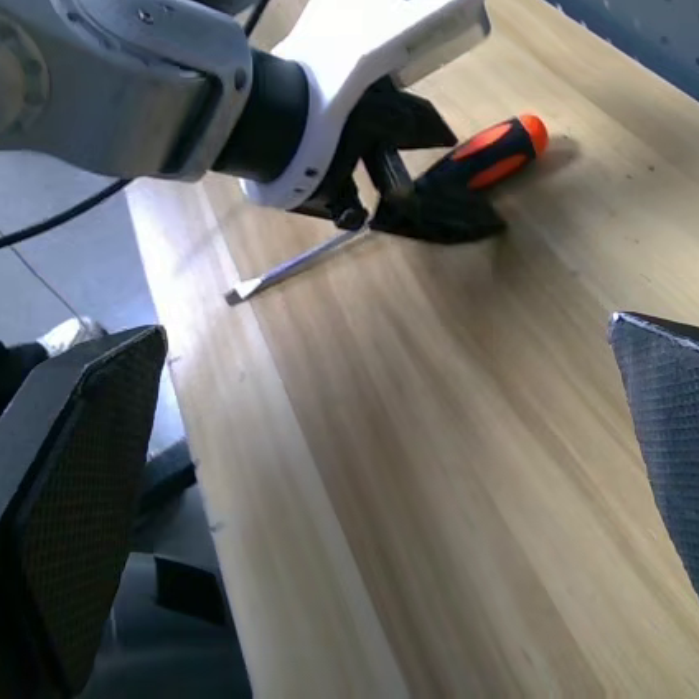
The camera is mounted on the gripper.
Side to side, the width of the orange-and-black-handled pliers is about 2.6 centimetres.
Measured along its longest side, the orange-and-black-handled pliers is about 5.6 centimetres.
